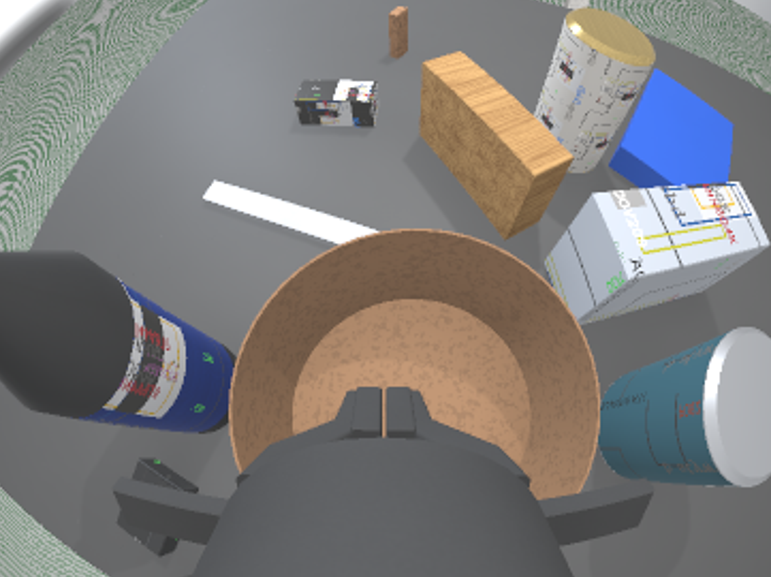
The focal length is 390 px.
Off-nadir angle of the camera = 22°
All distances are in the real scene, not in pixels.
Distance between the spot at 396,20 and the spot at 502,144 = 198 mm
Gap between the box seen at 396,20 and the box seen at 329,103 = 76 mm
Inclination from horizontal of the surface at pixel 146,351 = 90°
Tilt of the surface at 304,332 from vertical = 7°
